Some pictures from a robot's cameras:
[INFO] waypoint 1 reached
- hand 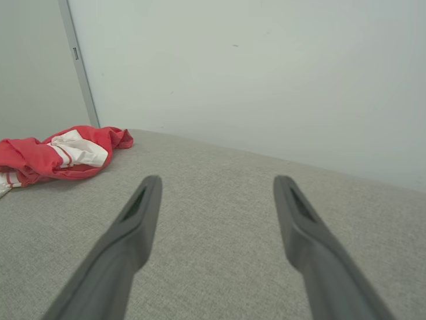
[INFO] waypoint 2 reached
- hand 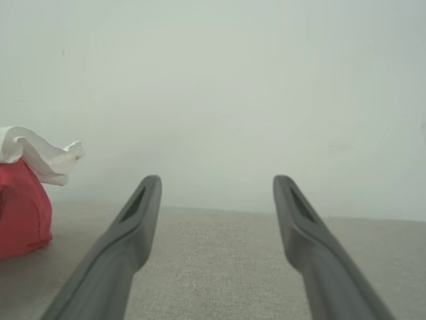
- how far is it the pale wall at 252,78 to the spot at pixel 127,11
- about 260 mm
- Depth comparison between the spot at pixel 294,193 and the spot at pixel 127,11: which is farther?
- the spot at pixel 127,11
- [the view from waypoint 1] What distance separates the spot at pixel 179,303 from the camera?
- about 221 mm
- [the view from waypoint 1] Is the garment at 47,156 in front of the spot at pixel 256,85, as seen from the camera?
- yep
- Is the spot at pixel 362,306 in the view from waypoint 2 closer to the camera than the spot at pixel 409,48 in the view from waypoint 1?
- yep
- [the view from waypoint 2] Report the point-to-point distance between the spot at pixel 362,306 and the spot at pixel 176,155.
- about 551 mm
